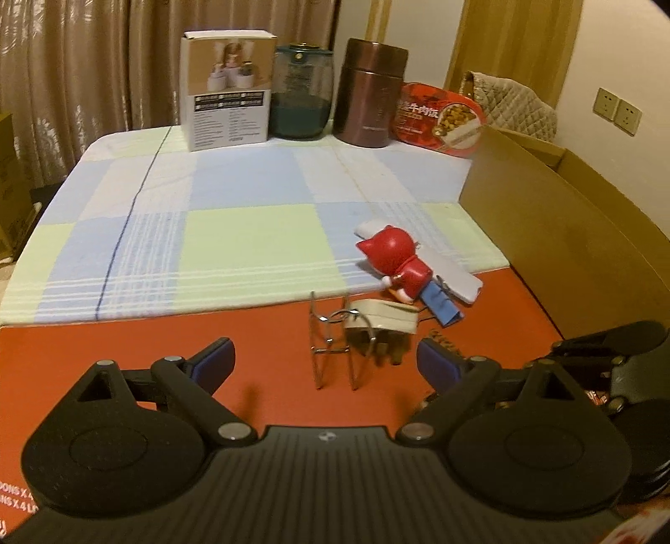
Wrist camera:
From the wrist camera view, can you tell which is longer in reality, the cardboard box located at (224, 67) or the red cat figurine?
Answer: cardboard box
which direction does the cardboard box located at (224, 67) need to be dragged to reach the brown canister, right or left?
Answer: right
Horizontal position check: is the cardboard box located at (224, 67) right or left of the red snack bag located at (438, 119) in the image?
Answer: left
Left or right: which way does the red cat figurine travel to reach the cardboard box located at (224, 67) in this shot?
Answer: left
